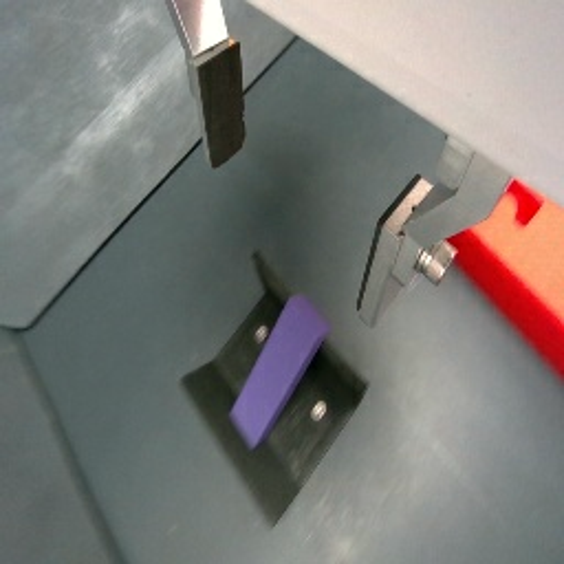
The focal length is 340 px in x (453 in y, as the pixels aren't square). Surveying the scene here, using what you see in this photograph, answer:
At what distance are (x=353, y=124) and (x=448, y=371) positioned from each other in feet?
0.74

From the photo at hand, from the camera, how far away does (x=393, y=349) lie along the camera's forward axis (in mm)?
320

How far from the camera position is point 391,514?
0.28 metres

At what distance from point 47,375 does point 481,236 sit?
435 mm

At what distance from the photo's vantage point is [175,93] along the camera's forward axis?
1.291ft

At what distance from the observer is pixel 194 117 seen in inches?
15.94

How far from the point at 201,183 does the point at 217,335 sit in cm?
14.0

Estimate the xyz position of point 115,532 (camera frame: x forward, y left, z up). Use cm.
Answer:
(31.0, 14.6, -17.1)

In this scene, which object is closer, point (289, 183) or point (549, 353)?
point (549, 353)

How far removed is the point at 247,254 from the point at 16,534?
26.8 cm

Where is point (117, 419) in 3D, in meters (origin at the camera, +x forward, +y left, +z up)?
(0.339, 0.156, -0.103)

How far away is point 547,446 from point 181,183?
15.87 inches

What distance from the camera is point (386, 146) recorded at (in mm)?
380

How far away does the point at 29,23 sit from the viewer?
1.108 feet

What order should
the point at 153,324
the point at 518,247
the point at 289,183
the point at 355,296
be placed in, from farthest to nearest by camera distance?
the point at 289,183, the point at 153,324, the point at 355,296, the point at 518,247

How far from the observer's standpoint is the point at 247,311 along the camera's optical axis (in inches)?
13.76

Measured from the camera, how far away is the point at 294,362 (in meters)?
0.26

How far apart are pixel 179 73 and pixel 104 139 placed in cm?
10.1

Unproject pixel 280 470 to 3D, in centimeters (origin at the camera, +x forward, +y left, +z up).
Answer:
(29.3, -0.4, -12.1)

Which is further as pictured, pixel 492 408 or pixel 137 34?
pixel 137 34

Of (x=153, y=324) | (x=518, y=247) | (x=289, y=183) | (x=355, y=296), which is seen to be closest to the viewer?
(x=518, y=247)

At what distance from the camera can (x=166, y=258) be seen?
380 mm
